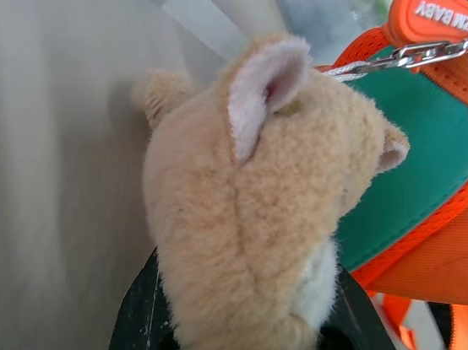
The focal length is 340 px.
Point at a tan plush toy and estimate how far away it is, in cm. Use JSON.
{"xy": [251, 245], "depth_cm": 5.5}
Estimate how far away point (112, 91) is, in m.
0.125
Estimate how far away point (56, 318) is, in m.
0.080
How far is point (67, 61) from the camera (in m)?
0.113
